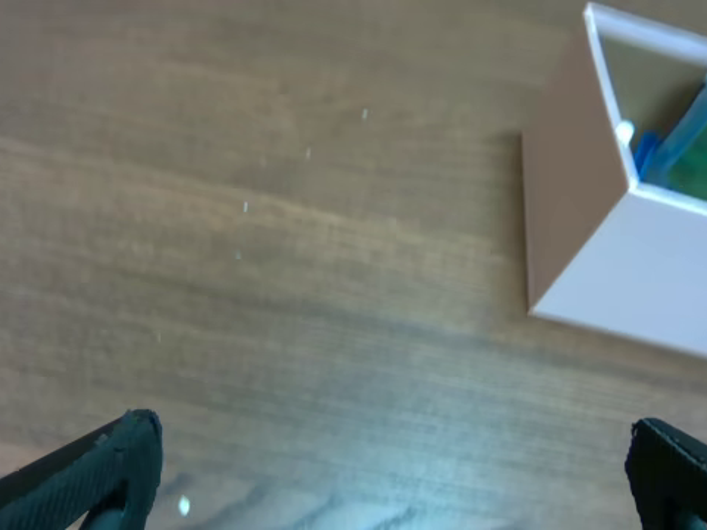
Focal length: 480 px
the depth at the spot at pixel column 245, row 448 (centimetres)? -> 20.5 centimetres
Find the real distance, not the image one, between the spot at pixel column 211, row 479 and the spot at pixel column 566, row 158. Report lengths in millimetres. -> 245 millimetres
